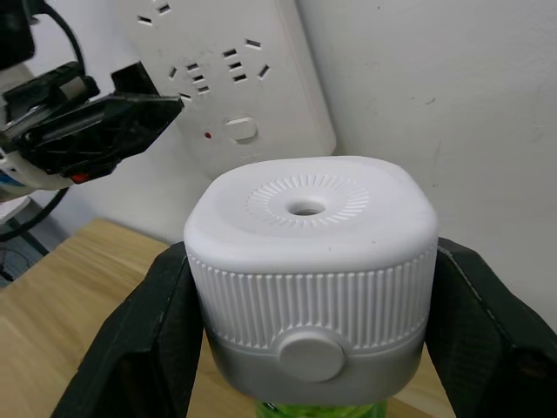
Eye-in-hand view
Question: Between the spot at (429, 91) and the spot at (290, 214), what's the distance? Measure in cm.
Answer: About 13.1 cm, straight-line.

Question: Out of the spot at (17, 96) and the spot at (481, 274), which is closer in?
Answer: The closer one is the spot at (481, 274).

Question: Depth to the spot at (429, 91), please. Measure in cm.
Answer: That's 16.7 cm.

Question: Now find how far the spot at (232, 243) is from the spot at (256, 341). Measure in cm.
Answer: Just about 2.1 cm.

